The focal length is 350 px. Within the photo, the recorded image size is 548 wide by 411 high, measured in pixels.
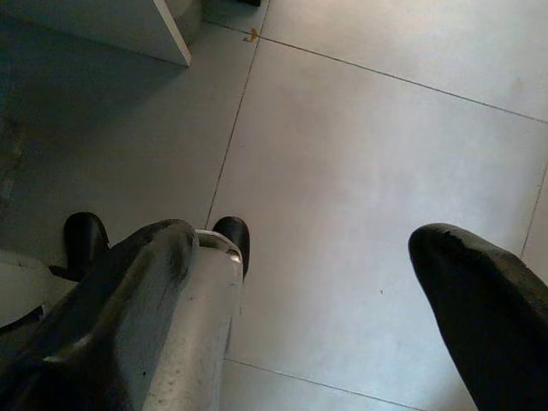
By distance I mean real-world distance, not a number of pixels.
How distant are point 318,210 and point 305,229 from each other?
41 millimetres

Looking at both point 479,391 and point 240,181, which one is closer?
point 479,391

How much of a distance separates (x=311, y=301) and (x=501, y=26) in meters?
0.601

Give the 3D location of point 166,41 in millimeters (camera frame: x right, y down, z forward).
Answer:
(-167, -251, 538)

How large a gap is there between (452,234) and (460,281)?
1.2cm

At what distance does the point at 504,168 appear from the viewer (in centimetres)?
63.4

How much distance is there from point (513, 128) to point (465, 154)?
10.0cm

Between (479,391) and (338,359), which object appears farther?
(338,359)

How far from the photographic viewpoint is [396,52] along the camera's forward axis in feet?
2.007

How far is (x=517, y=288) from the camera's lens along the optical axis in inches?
2.54

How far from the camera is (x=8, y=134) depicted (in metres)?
0.594

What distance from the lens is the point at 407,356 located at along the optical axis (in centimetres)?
65.0

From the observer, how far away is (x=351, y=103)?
24.17 inches

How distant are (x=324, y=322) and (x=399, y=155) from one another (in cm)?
33.6

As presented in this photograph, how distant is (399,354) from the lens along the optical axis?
2.129ft

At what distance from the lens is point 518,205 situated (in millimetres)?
646

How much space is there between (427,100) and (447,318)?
621 millimetres

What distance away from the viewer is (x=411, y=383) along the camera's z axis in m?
0.653

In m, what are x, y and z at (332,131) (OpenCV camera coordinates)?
(0.106, -0.127, 0.621)

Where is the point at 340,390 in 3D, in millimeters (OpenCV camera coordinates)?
(127, 356, 655)
